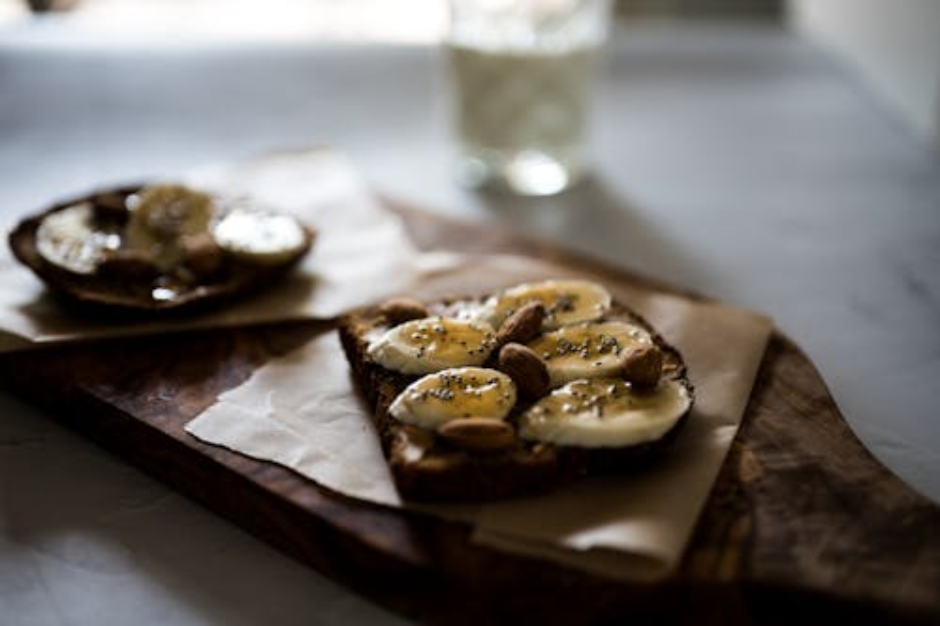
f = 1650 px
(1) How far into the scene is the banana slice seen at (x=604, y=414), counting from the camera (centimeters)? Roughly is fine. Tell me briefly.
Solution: About 49 centimetres from the camera.
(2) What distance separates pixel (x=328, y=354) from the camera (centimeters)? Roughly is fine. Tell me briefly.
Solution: Close to 57 centimetres.
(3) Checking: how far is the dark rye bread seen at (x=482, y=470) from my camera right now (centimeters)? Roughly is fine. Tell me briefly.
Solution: Roughly 47 centimetres.
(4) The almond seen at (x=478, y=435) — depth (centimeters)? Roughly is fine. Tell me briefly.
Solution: Close to 48 centimetres.
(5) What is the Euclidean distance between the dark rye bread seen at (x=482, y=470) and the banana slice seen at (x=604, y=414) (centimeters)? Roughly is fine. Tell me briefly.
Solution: They're about 4 centimetres apart.
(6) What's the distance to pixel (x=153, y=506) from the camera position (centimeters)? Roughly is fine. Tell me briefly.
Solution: I'd say 50 centimetres.
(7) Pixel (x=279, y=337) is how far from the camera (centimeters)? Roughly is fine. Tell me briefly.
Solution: Its depth is about 58 centimetres.
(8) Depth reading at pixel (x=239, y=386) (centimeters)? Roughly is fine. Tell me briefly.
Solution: About 54 centimetres.
